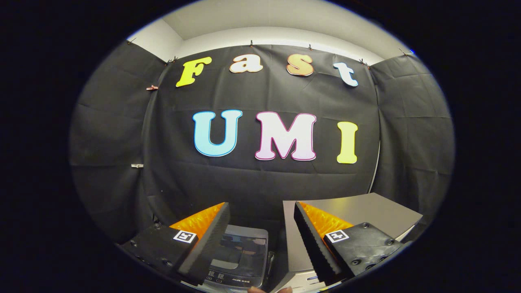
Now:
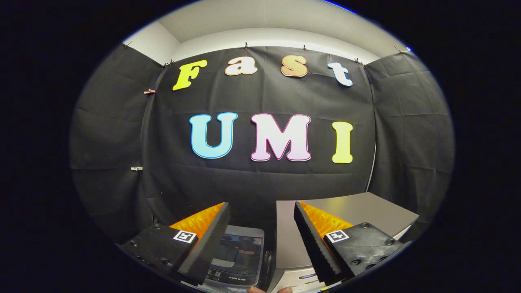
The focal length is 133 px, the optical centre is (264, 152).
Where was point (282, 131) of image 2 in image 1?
[288, 130]
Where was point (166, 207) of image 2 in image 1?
[167, 206]
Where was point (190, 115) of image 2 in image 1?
[193, 112]
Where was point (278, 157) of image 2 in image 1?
[283, 156]
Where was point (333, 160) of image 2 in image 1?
[338, 160]
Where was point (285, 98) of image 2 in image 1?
[291, 97]
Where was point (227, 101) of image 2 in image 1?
[232, 99]
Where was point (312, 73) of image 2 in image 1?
[318, 72]
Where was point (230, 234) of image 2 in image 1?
[231, 234]
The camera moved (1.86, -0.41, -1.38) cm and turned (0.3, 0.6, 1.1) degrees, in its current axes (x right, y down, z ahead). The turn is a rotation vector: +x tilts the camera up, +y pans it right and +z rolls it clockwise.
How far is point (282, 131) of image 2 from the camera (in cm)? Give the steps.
Match in image 1: (288, 130)
Lens distortion: small
Without the rotation = (288, 130) rotated by (-0.3, -0.6, -1.1) degrees = (286, 130)
Disparity in x = 286 - 282 = 4 px, too small to triangulate
Depth by eye ≈ 76.1 cm
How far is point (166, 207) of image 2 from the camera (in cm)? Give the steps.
Match in image 1: (167, 206)
Lens distortion: too large to triangulate
Depth by eye ≈ 76.1 cm
